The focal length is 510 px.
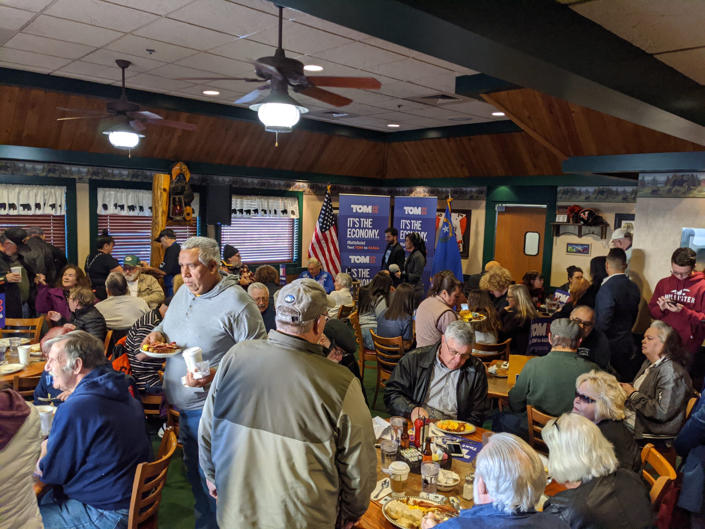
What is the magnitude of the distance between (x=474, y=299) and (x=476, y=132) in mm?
4276

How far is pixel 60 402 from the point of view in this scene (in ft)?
10.7

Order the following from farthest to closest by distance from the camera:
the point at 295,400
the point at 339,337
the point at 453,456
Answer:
the point at 339,337
the point at 453,456
the point at 295,400

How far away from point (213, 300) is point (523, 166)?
7.59m

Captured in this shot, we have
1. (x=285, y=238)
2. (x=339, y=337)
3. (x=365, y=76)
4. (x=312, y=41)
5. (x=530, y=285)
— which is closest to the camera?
(x=339, y=337)

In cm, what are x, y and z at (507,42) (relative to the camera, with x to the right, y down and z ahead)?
(62, -89, 204)

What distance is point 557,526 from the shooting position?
5.50 ft

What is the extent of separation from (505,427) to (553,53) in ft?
8.35

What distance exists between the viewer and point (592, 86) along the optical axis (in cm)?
255

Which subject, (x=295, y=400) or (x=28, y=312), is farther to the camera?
(x=28, y=312)

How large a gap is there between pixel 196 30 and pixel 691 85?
12.2 ft

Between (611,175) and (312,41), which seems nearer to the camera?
(312,41)

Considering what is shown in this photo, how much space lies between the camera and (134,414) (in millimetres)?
2375

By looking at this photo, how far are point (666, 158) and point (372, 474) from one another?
17.1 feet

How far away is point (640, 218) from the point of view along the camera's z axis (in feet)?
21.2

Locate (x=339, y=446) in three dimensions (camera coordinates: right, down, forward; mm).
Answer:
(-46, 655, 1839)

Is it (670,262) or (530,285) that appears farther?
(530,285)

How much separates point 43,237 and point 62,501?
17.9 ft

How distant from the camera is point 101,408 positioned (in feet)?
7.36

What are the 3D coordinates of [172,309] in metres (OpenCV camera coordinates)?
(-1.04, 0.26, 2.96)

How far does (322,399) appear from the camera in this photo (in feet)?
5.83

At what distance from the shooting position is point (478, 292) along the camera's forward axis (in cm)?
524

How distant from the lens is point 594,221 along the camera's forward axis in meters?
8.61
